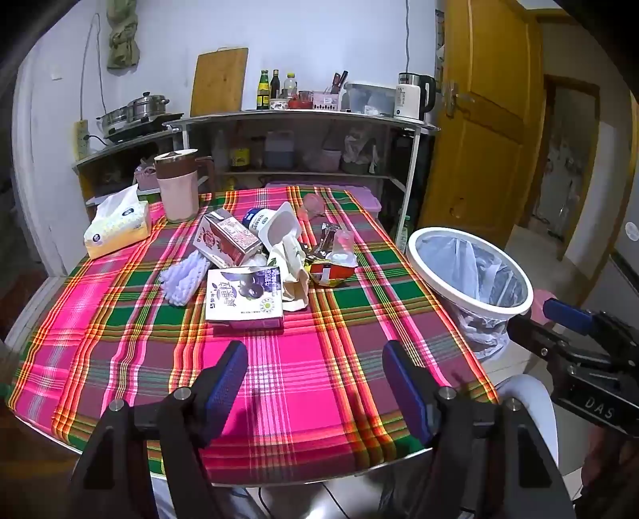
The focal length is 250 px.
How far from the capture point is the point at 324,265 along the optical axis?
26.9 cm

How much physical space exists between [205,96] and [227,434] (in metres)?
1.51

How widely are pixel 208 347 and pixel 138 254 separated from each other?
24.5cm

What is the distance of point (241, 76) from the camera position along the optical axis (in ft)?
3.13

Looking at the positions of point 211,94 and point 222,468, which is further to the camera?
point 211,94

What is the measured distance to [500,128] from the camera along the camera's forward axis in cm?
84.6

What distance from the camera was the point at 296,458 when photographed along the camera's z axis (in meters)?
0.14

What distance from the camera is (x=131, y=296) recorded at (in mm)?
252

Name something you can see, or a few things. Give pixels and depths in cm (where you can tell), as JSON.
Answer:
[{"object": "shelf", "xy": [300, 120]}, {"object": "table", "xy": [280, 359], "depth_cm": 20.8}]

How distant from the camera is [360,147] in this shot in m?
1.14

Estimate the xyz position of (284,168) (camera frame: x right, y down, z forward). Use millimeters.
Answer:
(-172, -591, 1208)

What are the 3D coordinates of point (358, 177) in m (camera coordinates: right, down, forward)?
(0.240, -0.586, 1.323)

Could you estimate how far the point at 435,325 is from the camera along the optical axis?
0.25 metres

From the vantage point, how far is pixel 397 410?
17.2cm

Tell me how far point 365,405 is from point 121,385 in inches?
8.77

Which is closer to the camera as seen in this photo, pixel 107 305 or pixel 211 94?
pixel 107 305

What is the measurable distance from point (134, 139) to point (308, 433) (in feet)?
4.09

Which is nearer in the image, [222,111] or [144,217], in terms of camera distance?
[144,217]
